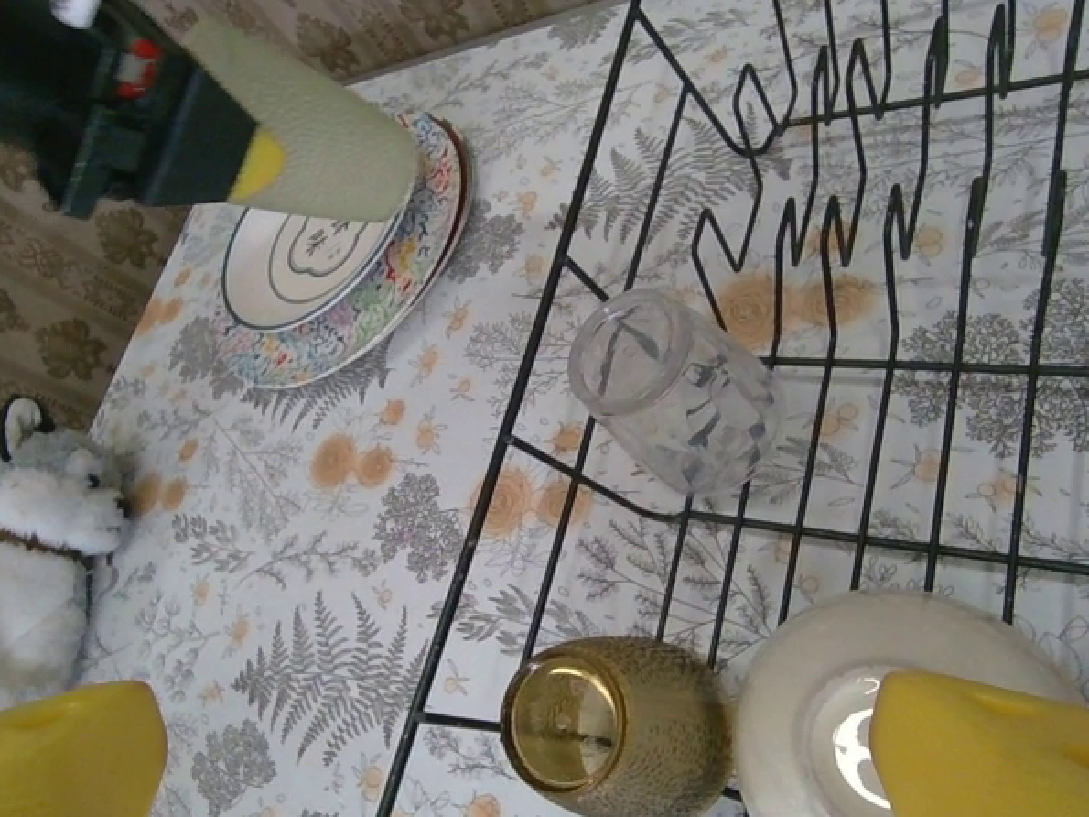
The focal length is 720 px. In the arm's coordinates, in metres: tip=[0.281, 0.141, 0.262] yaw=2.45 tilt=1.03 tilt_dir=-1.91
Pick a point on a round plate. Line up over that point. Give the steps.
Round plate: pixel (815, 797)
Where the gripper would land: (782, 771)
Offset right in the image ≈ 0.008 m
Offset up in the image ≈ -0.008 m
Image right, in the arm's axes = (cos(yaw), sin(yaw)) = (cos(2.45), sin(2.45)) = (-0.770, 0.638)
Image up, in the arm's axes = (-sin(yaw), cos(yaw)) = (-0.638, -0.770)
Move = offset right · image right + offset up · image up = 0.008 · (-0.770, 0.638) + (-0.008) · (-0.638, -0.770) = (-0.001, 0.011) m
Goal = tip + move = (0.281, 0.141) + (-0.001, 0.011) = (0.280, 0.152) m
Distance to move = √((-0.001)² + 0.011²) = 0.011 m
Lined up before moving (within 0.02 m)? 0.011 < 0.02, so yes
